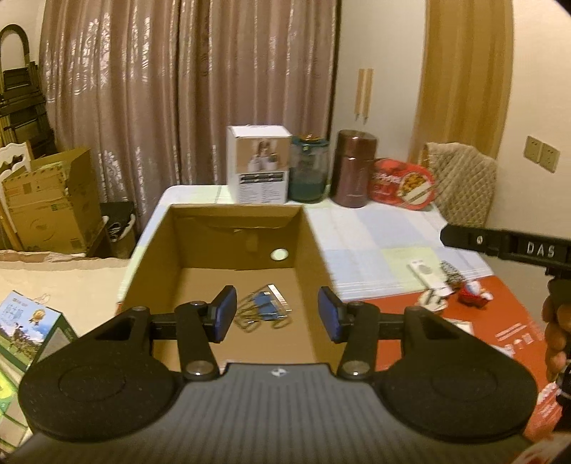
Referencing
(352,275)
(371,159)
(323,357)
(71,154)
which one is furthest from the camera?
(71,154)

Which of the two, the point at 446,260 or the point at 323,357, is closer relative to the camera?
the point at 323,357

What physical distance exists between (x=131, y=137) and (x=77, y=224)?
753 millimetres

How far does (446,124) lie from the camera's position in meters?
0.736

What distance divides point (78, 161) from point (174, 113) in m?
0.670

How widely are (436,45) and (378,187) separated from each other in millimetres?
528

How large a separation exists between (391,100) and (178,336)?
3.377ft

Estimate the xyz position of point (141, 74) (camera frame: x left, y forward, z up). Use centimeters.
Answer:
(78.1, 118.6, 86.3)

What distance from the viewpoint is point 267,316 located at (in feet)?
1.237

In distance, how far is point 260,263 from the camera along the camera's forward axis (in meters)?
0.467

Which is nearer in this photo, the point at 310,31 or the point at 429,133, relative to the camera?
the point at 429,133

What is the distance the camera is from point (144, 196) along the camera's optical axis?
1589 mm

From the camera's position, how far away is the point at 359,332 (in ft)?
0.257

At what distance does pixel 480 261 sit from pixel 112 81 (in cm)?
186.0

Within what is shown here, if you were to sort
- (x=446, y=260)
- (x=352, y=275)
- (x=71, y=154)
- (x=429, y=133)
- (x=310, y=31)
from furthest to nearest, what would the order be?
(x=310, y=31) → (x=71, y=154) → (x=429, y=133) → (x=446, y=260) → (x=352, y=275)

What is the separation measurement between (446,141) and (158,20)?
1546 mm

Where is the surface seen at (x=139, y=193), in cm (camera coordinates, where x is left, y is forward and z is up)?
(91.9, 158.2, 21.5)

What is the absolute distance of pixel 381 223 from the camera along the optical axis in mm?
646

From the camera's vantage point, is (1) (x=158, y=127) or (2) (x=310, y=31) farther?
(1) (x=158, y=127)

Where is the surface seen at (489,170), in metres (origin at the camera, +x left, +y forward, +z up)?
(-0.829, 0.784, 0.217)

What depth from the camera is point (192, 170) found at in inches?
57.89

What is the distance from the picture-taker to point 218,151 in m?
1.483

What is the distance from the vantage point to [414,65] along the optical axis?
2.216ft
